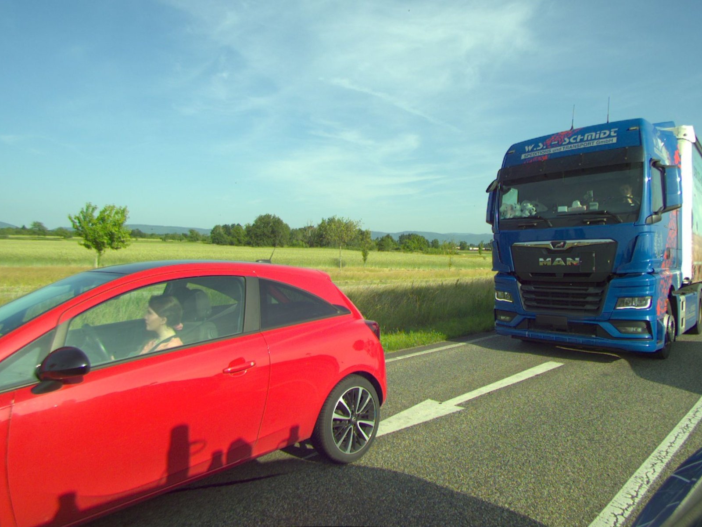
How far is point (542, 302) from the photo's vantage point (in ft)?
23.7

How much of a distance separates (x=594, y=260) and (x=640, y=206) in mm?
937

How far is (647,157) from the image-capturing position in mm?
6469

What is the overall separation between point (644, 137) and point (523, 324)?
3.25 metres

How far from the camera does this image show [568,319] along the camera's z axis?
6.93 m

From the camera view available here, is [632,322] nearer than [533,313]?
Yes

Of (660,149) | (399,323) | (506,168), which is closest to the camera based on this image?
(660,149)

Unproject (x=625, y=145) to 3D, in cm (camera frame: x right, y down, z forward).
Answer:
(411, -170, 666)

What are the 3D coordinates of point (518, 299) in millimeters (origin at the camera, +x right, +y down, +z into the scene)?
(2854, 588, 7553)

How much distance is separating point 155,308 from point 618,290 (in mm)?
6410

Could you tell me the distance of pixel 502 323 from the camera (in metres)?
7.85

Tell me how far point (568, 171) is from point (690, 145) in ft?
9.83

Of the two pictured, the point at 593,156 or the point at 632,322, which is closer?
the point at 632,322

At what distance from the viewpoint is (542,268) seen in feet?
23.9

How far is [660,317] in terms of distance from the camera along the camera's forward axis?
21.4 feet

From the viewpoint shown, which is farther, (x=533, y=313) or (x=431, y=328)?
(x=431, y=328)

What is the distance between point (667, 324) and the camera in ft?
23.2

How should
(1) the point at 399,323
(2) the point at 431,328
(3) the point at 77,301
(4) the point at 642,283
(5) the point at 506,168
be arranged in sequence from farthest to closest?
(1) the point at 399,323 > (2) the point at 431,328 > (5) the point at 506,168 > (4) the point at 642,283 > (3) the point at 77,301

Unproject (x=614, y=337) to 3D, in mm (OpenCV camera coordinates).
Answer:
(3877, 1049, 6584)

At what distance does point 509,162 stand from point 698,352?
4309 mm

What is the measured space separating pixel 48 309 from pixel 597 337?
23.0ft

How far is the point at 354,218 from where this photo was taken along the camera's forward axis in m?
32.0

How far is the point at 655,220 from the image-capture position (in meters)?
6.38
